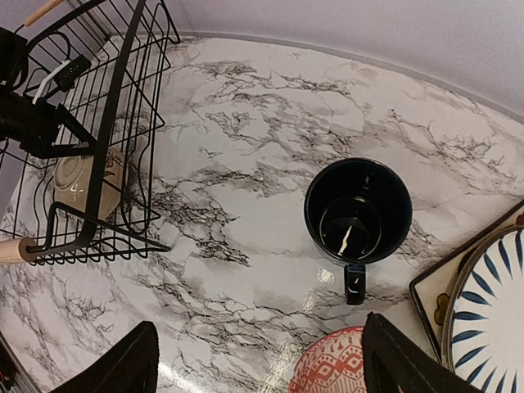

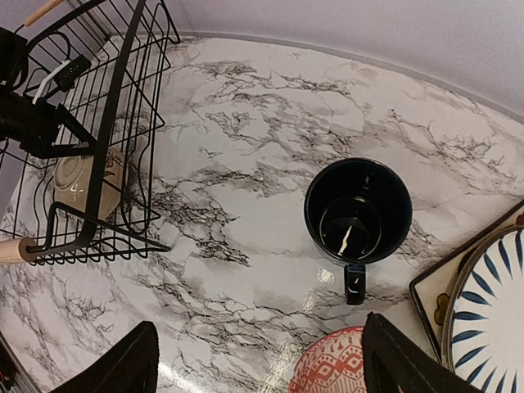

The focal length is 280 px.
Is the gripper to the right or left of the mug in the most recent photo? left
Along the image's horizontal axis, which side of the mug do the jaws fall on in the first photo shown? left
